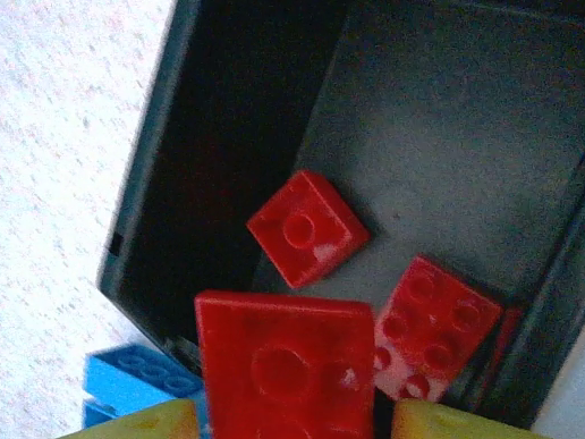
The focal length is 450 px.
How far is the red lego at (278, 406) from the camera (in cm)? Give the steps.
Actual size ≈ 3.3 cm
Endpoints: (207, 405), (372, 409)
Apparent size = √((372 − 207)² + (409 − 405)²) = 165 px
Distance = focal length × actual size ÷ apparent size = 450 × 3.3 ÷ 165 = 9.0 cm
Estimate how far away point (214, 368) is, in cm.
8.8
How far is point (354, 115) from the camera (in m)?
0.17
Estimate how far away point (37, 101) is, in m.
0.28
